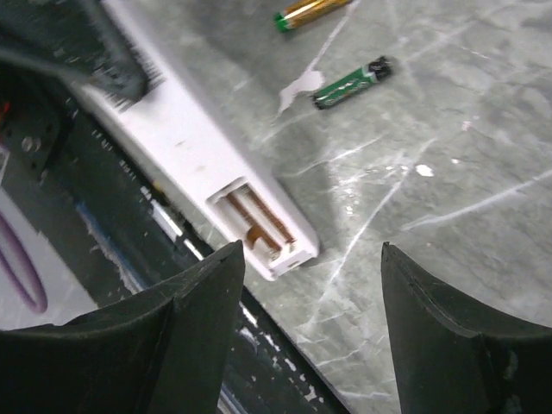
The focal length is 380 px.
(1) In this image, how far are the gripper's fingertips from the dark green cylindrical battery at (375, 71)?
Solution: My estimate: 96 millimeters.
